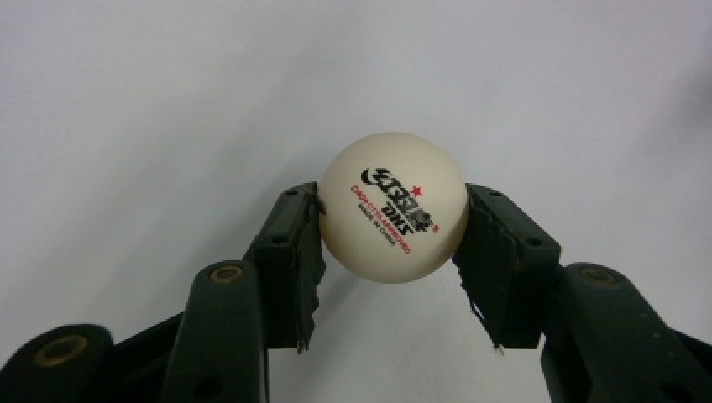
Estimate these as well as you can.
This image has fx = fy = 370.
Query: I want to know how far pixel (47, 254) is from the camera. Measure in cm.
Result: Around 14.8 centimeters
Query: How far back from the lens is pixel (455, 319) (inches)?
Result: Around 6.0 inches
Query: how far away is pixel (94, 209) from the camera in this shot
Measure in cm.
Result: Around 15.1 centimeters
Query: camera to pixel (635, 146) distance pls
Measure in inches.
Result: Around 6.6 inches
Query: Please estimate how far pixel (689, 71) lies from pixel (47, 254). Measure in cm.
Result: Around 30.0 centimeters
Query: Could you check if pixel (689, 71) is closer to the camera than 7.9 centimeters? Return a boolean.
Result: False
